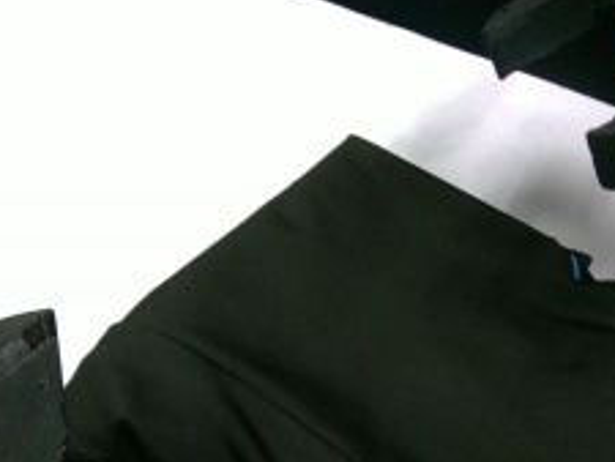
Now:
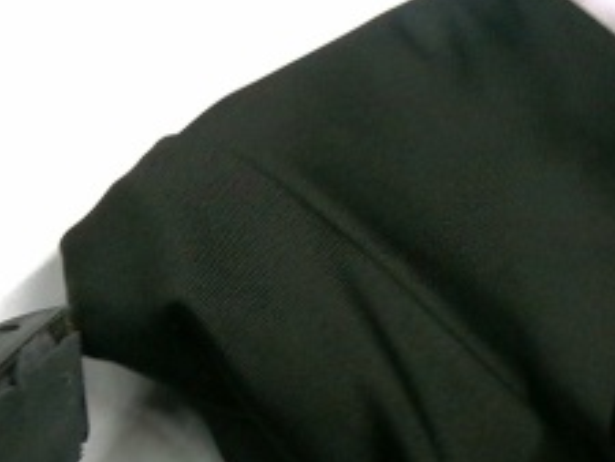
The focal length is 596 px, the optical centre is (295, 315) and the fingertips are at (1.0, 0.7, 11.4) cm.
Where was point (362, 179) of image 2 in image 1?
[243, 328]
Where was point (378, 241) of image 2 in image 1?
[250, 369]
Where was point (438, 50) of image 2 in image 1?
[306, 223]
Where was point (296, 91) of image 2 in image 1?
[199, 278]
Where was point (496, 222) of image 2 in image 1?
[348, 338]
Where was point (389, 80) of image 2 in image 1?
[268, 254]
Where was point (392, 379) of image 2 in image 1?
[256, 452]
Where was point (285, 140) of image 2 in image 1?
[189, 314]
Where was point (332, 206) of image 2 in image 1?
[218, 353]
